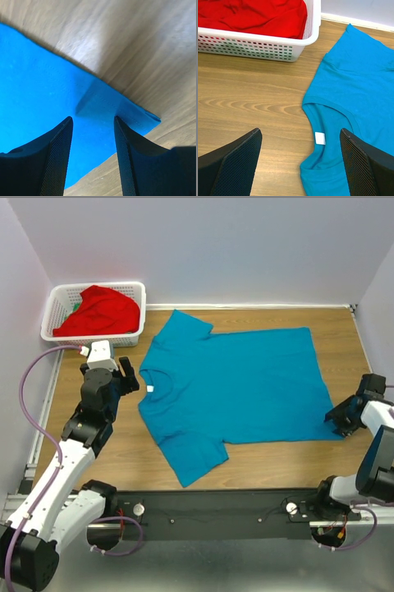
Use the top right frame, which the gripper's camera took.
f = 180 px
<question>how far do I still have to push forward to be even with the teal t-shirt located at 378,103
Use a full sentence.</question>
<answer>The remaining forward travel before the fingers are even with the teal t-shirt located at 378,103 is 20 centimetres.</answer>
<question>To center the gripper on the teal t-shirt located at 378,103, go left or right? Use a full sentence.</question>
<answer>The side of the gripper that the teal t-shirt located at 378,103 is on is the right.</answer>
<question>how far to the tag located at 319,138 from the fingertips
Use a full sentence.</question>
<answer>The separation between the fingertips and the tag located at 319,138 measures 22 centimetres.</answer>
